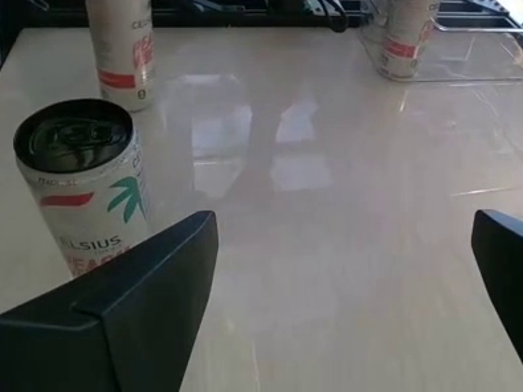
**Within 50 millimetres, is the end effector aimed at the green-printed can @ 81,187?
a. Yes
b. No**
b

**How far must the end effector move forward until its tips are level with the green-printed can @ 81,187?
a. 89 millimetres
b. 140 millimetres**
a

